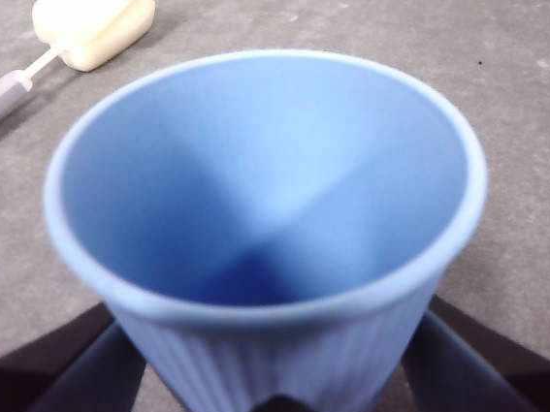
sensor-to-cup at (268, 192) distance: 126 mm
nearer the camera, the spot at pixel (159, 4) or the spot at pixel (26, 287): The spot at pixel (26, 287)
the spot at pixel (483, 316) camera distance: 172 mm
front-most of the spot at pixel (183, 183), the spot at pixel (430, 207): The spot at pixel (430, 207)
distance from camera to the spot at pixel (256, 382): 67 mm
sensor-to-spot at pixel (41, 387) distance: 73 mm
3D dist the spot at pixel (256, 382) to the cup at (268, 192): 66 mm
